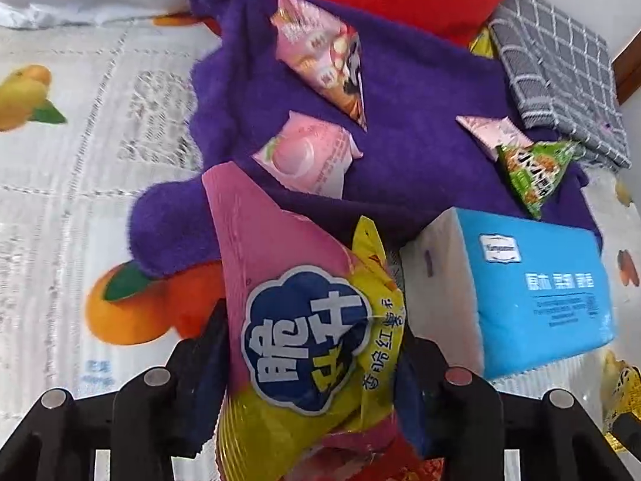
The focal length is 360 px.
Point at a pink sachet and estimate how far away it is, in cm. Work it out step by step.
Location: (311, 154)
Opposite edges: (274, 137), (344, 173)
Apparent size = sqrt((344 - 274)**2 + (173 - 137)**2) = 79 px
Actual size ~ 4.3 cm
Distance = focal length * actual size / apparent size = 360 * 4.3 / 79 = 19.6 cm
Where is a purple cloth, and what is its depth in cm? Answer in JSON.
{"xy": [421, 165], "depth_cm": 25.2}
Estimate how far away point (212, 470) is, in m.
0.13
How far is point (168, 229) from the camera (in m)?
0.15
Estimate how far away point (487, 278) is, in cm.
15.1
